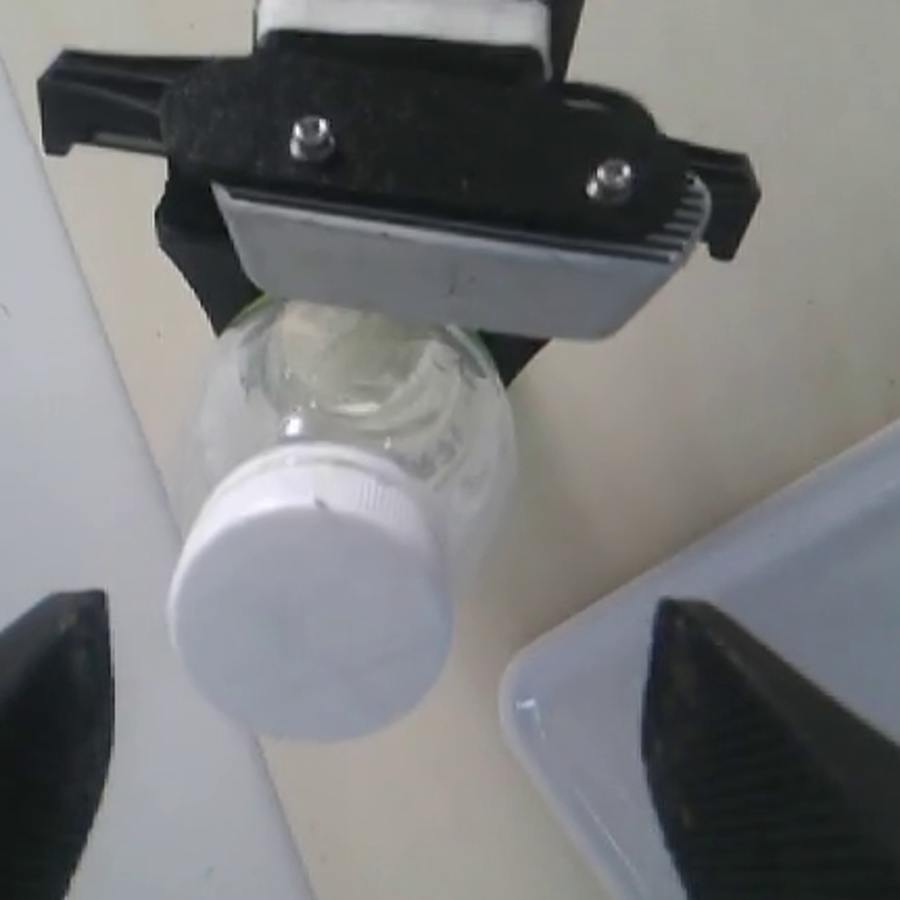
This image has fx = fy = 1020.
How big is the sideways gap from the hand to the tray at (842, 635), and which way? 13.3 cm to the right
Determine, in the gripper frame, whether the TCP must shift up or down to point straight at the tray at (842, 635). down
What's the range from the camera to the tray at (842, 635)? 30.0 cm
